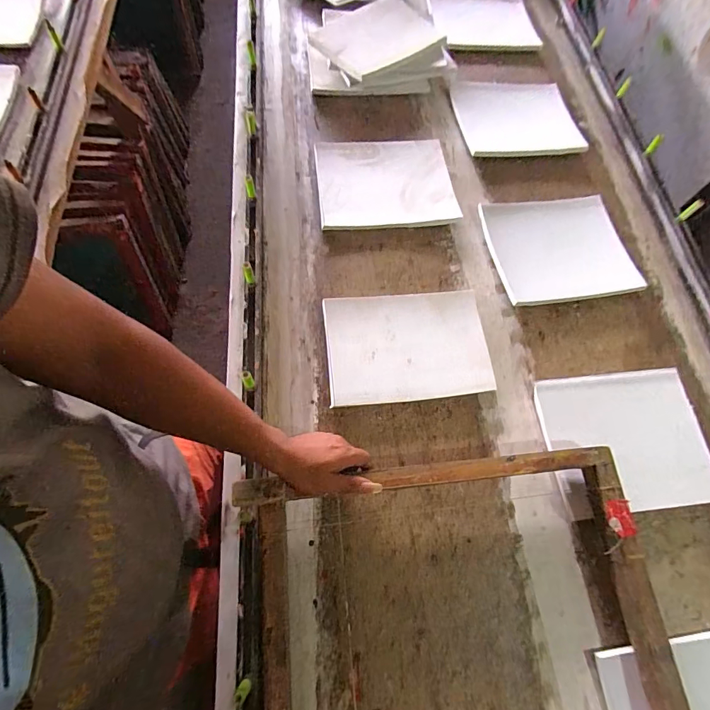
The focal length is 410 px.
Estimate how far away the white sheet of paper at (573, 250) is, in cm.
80.2
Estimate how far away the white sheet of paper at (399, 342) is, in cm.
70.2
